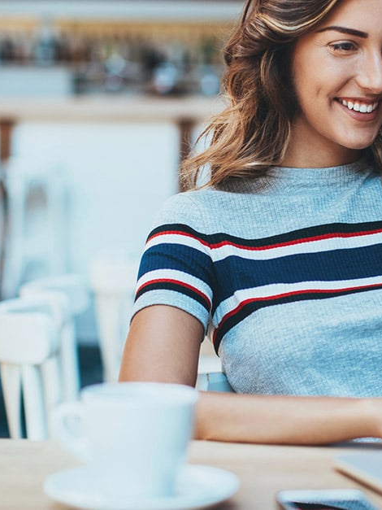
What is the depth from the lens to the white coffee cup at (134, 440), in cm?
69.2
